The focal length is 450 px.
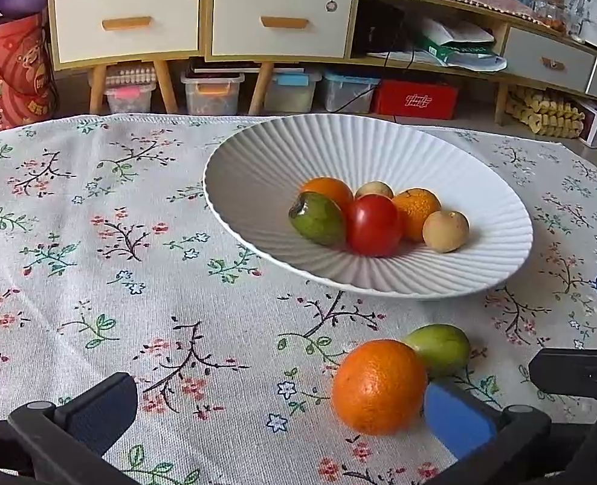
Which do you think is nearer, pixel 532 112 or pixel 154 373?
pixel 154 373

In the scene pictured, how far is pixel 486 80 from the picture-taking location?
141.3 centimetres

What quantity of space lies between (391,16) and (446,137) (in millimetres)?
881

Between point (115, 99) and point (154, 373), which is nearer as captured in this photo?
point (154, 373)

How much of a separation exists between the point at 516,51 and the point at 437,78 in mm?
292

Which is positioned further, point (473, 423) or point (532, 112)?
point (532, 112)

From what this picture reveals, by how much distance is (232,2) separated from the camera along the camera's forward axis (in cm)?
98.8

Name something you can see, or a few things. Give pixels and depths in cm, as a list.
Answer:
- table [22, 286]: 22.2 cm
- orange [379, 386]: 16.9 cm

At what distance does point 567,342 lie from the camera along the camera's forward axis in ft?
0.795

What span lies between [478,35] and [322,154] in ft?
4.024

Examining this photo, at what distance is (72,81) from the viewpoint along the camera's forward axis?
1.154 metres

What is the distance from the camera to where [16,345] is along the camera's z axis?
19.1 centimetres

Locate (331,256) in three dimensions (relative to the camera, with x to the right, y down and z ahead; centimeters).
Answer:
(1.8, 0.8, 25.3)

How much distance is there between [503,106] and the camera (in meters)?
1.426

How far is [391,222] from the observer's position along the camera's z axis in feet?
0.855

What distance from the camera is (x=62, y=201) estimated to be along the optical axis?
0.964 feet

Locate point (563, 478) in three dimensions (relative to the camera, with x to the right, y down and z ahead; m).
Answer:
(0.046, 0.039, 0.059)

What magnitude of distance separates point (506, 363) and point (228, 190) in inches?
7.41
